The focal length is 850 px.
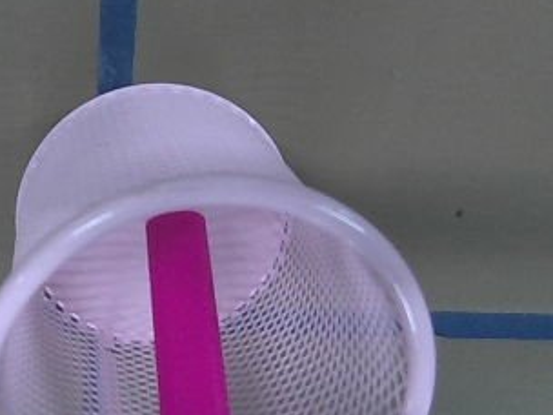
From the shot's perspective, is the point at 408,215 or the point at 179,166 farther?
the point at 408,215

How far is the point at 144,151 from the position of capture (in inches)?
6.79

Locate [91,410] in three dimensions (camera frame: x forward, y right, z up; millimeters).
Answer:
(213, -47, -52)

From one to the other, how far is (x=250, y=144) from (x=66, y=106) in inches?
2.42

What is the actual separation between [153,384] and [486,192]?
0.118m

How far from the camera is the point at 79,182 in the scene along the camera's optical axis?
0.557 ft

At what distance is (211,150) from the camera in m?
0.173

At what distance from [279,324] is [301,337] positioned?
0.046 ft

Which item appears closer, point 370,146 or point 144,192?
point 144,192

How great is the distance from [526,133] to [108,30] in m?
0.129

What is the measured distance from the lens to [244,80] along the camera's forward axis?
0.789 feet

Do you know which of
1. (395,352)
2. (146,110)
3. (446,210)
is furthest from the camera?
(446,210)

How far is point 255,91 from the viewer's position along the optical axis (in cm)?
24.2

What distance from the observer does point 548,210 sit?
0.916ft

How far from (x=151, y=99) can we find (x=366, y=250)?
0.305ft

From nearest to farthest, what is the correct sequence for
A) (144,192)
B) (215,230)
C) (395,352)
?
(144,192) → (395,352) → (215,230)

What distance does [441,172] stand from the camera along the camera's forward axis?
0.266 meters

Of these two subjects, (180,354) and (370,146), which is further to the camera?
(370,146)

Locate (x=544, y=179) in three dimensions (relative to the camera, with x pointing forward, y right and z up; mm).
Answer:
(275, 82, 9)

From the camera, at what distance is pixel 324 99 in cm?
24.8

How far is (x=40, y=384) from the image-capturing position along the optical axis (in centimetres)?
19.8

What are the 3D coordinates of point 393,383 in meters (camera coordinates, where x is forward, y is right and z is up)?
(0.177, 0.024, -0.036)

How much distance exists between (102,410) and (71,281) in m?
0.045
